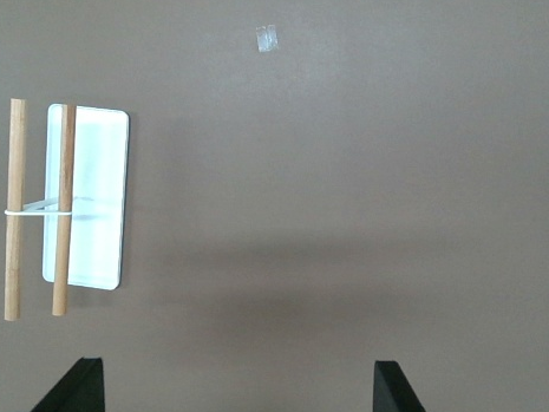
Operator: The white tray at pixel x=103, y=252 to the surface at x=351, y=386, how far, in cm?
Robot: 38.0 cm
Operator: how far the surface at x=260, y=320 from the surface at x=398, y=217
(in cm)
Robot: 22.7 cm
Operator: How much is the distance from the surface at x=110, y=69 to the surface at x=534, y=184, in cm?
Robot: 55.5 cm
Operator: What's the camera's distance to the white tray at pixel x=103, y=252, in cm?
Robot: 60.8 cm
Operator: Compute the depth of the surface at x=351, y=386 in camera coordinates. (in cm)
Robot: 62.4 cm
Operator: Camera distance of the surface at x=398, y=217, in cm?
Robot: 58.6 cm
